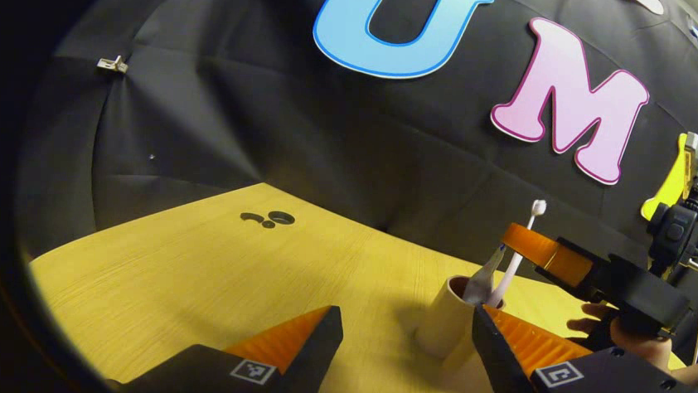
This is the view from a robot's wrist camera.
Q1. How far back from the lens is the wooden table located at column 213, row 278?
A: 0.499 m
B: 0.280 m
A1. B

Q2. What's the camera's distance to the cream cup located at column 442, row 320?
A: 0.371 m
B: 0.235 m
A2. B

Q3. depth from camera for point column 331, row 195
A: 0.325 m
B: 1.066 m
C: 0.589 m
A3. C

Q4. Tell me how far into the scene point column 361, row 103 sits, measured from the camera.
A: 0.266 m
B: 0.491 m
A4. B

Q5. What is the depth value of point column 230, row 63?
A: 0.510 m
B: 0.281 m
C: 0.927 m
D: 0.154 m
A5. A

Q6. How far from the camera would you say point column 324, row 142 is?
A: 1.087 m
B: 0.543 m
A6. B

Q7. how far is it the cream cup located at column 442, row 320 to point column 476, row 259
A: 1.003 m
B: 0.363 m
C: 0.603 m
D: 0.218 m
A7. B

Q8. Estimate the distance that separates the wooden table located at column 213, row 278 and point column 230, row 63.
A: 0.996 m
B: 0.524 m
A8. B

